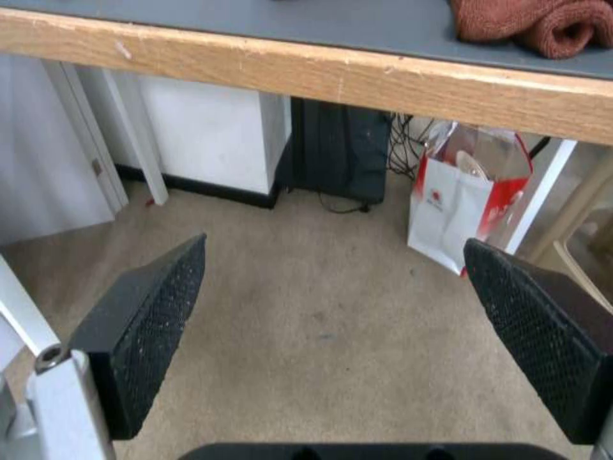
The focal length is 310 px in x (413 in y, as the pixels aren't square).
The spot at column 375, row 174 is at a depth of 48.3in.
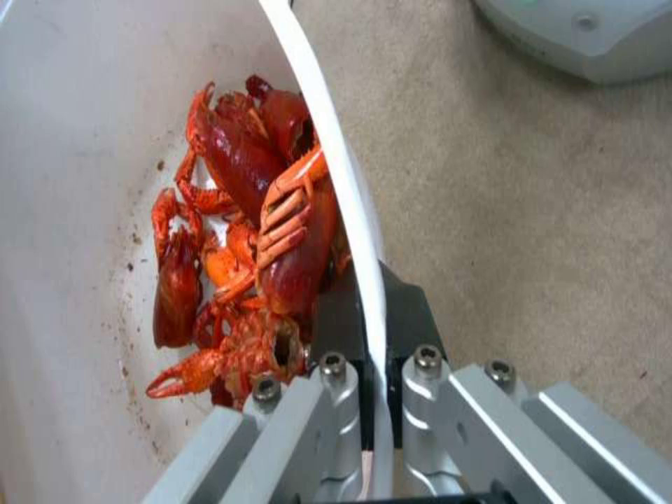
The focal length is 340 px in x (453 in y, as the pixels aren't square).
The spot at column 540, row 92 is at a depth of 25.1in.
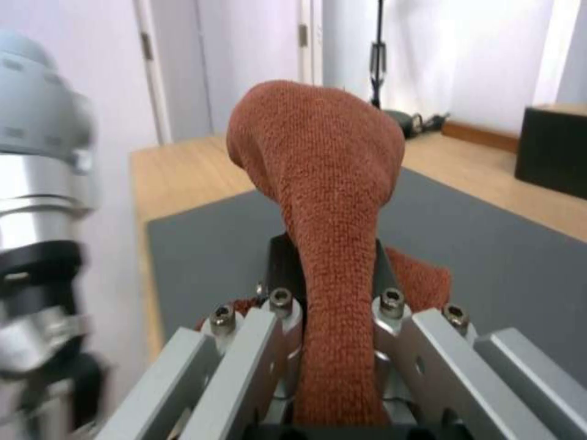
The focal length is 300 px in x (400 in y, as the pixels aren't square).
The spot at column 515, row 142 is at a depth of 20.7in.
